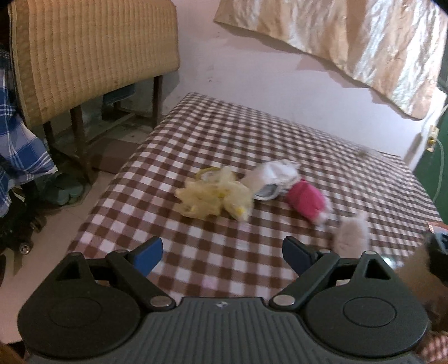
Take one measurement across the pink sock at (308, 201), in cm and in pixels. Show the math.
Real size ≈ 4.8 cm
Edges: (299, 214), (318, 189)
Size in the image = sqrt((318 - 299)^2 + (214 - 189)^2) = 31 px
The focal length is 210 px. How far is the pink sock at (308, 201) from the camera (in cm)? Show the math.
Depth = focal length * real size / size in the image = 210 * 4.8 / 31 = 32.5 cm
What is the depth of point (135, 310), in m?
0.052
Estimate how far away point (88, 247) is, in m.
0.194
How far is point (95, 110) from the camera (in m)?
1.203
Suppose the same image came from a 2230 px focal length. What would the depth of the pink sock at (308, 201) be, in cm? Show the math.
Depth = focal length * real size / size in the image = 2230 * 4.8 / 31 = 345.3 cm
